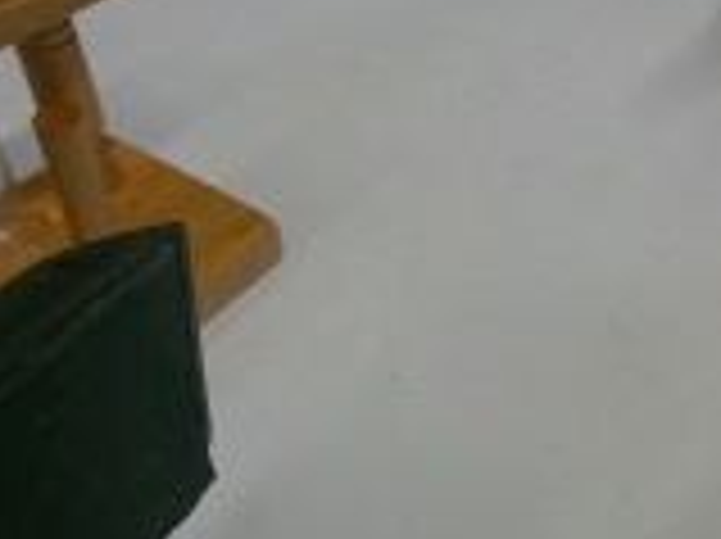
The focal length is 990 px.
For the log: distance between the surface at (510,29) and the surface at (387,486)? [cm] No need to be exact. Format: JSON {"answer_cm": 20}
Which is more close to camera, the surface at (256,509) or the surface at (469,2)? Format: JSON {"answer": "surface at (256,509)"}
I want to know how far the surface at (532,514) is from the surface at (210,88). [cm] No need to be exact. Format: JSON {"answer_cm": 19}
For this image, determine the depth of the surface at (210,88). [cm] No need to be exact. Format: JSON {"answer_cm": 35}
Guess how far the surface at (387,486) is from the lens. [cm] No need to be exact. Format: JSON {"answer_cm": 23}
Please tell me the depth of the surface at (510,29) as seen from the camera. [cm] No need to be exact. Format: JSON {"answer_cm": 37}
